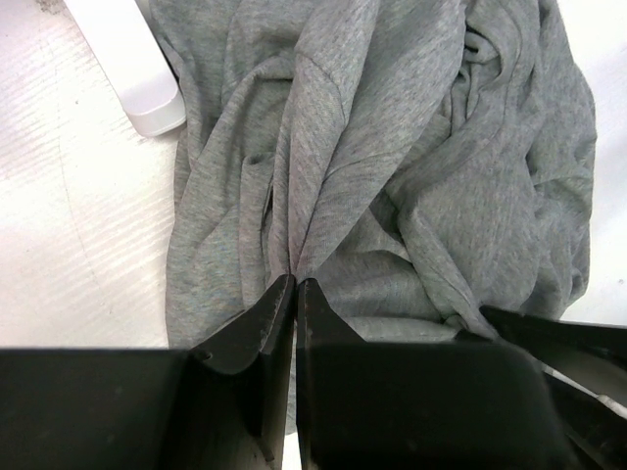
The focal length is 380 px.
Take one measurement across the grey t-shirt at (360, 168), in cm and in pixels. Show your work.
Real size ≈ 24.2 cm
Edges: (176, 173), (592, 162)
Size in the image = √((592 - 176)² + (173 - 162)²) = 416 px
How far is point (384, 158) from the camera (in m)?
0.159
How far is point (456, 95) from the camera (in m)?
0.205
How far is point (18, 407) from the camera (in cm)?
3.1
